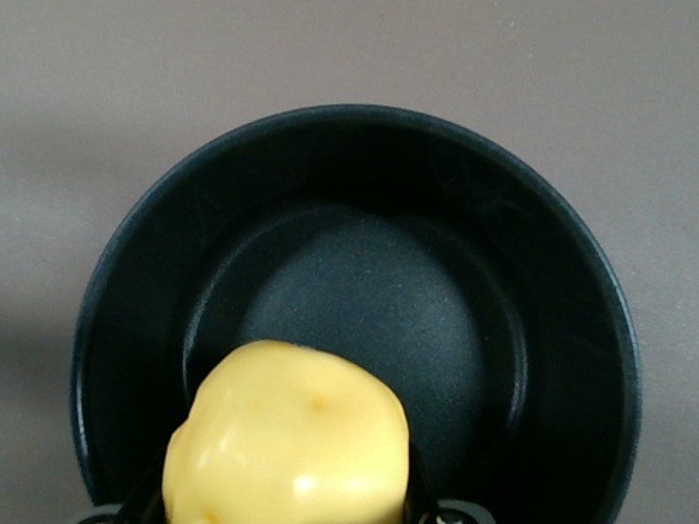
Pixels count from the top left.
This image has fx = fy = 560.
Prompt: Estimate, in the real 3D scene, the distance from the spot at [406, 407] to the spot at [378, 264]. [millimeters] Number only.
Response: 64

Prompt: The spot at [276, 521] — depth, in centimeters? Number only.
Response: 11.9

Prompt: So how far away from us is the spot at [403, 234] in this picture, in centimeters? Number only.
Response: 25.1

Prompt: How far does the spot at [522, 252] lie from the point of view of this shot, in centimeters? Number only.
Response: 20.5

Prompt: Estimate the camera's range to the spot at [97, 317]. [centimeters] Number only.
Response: 17.0

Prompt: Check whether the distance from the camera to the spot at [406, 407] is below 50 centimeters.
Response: yes

